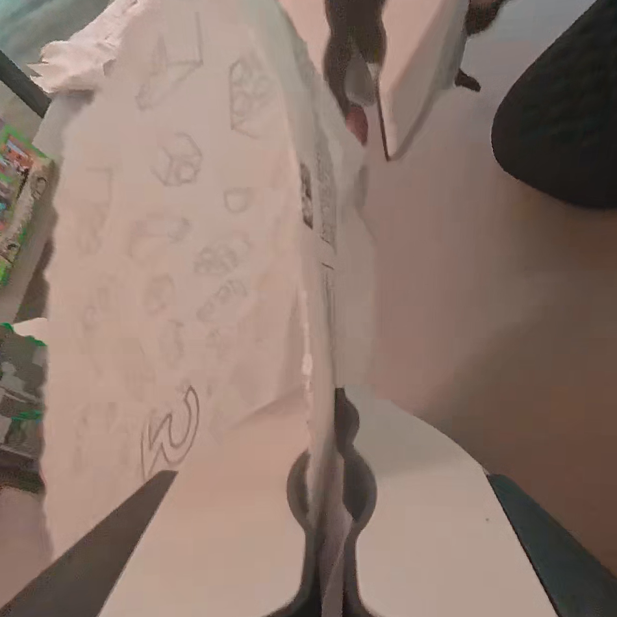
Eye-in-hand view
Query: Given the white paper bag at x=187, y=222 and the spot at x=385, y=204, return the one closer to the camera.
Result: the white paper bag at x=187, y=222
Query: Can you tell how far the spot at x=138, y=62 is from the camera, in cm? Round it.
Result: 15 cm
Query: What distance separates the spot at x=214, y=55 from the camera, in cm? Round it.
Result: 14 cm
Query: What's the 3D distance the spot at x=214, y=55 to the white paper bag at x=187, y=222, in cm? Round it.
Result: 4 cm
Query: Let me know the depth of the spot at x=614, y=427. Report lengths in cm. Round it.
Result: 22 cm
